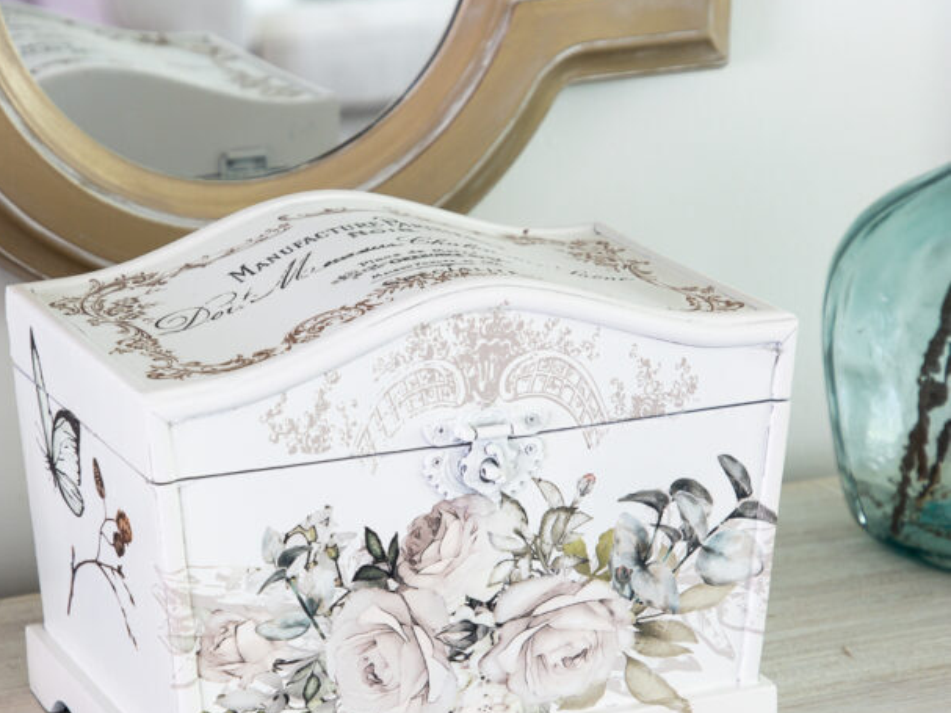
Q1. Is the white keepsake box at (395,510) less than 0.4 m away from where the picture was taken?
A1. no

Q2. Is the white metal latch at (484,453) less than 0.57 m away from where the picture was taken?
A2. no

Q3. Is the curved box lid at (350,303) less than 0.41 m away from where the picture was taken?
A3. no

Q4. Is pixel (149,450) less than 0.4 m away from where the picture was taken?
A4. no

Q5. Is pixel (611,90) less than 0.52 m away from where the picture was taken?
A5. no

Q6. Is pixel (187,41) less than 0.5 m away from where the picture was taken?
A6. no

